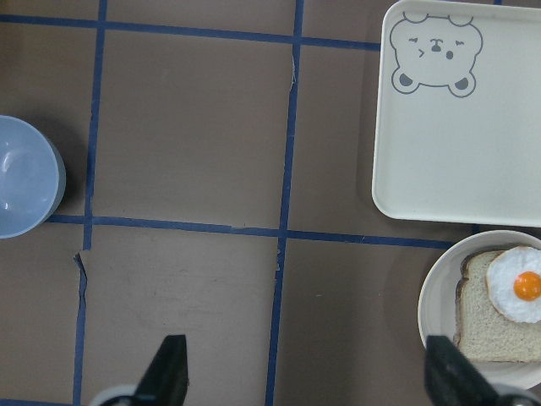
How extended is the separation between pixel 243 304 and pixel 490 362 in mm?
321

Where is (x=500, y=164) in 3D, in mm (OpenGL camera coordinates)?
(282, 47, -486)

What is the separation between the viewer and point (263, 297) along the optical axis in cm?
48.4

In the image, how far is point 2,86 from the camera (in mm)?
473

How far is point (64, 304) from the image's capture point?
479mm

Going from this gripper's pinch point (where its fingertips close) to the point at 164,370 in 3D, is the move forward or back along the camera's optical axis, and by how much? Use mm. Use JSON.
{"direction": "back", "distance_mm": 40}

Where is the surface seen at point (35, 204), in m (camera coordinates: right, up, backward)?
(-0.285, -0.002, -0.467)

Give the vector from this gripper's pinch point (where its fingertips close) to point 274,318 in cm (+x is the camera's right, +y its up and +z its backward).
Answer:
(-1.2, -8.5, -32.4)

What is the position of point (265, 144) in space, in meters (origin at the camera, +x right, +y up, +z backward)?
(-0.010, 0.071, -0.480)

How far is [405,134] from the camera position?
0.482m

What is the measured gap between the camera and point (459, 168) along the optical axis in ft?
1.591

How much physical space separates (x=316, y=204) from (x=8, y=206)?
0.370 m

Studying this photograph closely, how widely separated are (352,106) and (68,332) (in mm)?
445

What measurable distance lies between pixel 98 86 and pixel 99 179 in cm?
11.3

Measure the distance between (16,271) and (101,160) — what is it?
17.3 cm

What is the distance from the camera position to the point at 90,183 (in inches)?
18.77

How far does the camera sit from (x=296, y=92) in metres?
0.479

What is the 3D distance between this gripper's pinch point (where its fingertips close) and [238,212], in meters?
0.329

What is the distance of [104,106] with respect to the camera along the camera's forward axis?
0.475 m

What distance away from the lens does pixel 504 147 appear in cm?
48.5

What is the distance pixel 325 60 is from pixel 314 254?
23.8cm

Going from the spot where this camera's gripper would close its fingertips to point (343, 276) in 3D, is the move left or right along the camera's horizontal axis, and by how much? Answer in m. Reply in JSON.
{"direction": "right", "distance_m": 0.074}
